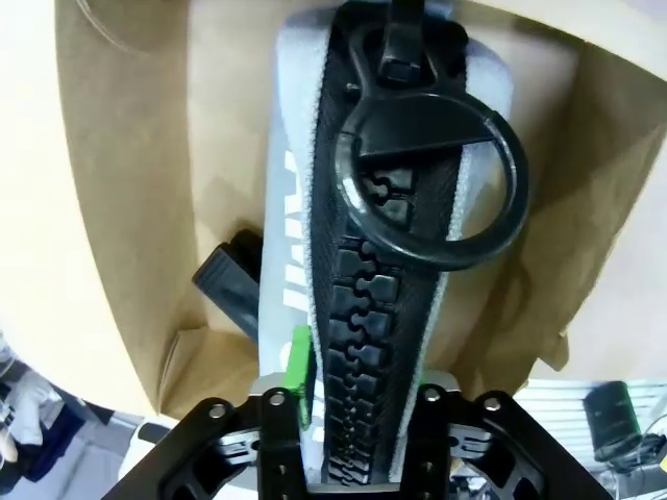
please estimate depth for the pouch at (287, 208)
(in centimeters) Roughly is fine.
14 cm
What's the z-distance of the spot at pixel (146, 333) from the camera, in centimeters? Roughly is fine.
18 cm
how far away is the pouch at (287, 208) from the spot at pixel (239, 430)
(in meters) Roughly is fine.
0.08 m
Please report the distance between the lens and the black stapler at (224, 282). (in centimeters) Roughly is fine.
20 cm
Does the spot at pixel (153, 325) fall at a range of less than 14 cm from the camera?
no
